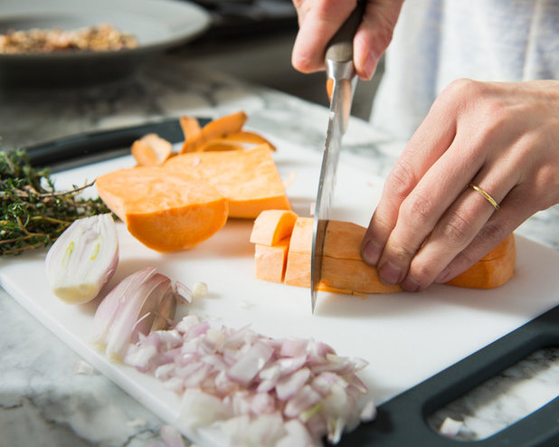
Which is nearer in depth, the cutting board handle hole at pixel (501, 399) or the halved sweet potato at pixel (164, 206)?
The cutting board handle hole is the nearer one.

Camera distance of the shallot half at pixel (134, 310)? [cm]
About 44.9 cm.

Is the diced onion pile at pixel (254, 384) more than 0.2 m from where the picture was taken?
Yes

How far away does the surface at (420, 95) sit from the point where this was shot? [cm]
It's about 76.1 cm away.

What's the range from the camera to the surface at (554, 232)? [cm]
Roughly 59.7 cm from the viewpoint.

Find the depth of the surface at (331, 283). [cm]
Maybe 49.3 cm.

